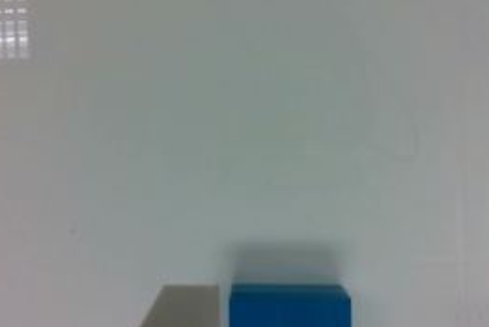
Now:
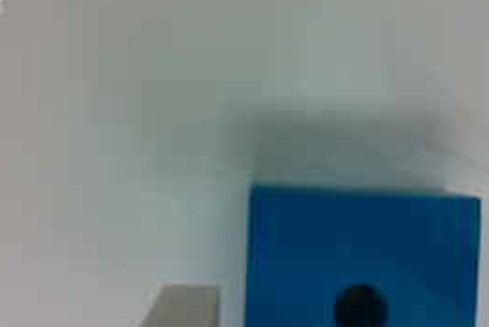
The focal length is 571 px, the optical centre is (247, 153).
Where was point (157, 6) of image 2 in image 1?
[176, 189]
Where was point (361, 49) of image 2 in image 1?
[289, 208]
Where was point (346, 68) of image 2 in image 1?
[281, 219]
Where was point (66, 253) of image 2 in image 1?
[128, 326]
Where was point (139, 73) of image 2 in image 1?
[166, 226]
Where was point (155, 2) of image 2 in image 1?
[174, 187]
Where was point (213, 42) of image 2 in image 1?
[207, 207]
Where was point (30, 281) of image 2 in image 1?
out of view
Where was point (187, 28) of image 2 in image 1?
[192, 200]
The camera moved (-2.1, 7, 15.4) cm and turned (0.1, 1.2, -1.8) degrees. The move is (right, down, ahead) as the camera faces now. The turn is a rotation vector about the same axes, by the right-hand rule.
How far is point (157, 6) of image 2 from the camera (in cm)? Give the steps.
Match in image 1: (176, 189)
Lens distortion: small
Without the rotation = (176, 189) rotated by (-0.1, -1.2, 1.8) degrees = (163, 188)
Shift in y = 188 − 6 = 182 px
Pixels from centre = 188 − 153 = 35 px
Depth = (focal length × move down − pixels from centre × move ahead) ÷ shift = (571 × 7 − 35 × 15.4) ÷ 182 = (3997 − 539) ÷ 182 = 3458 ÷ 182 = 19.0 cm
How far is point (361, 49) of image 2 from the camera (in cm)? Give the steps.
Match in image 1: (289, 208)
Lens distortion: small
Without the rotation = (289, 208) rotated by (-0.1, -1.2, 1.8) degrees = (275, 210)
Shift in y = 210 − 49 = 161 px
Pixels from centre = 210 − 153 = 57 px
Depth = (focal length × move down − pixels from centre × move ahead) ÷ shift = (571 × 7 − 57 × 15.4) ÷ 161 = (3997 − 877.8) ÷ 161 = 3119.2 ÷ 161 = 19.4 cm
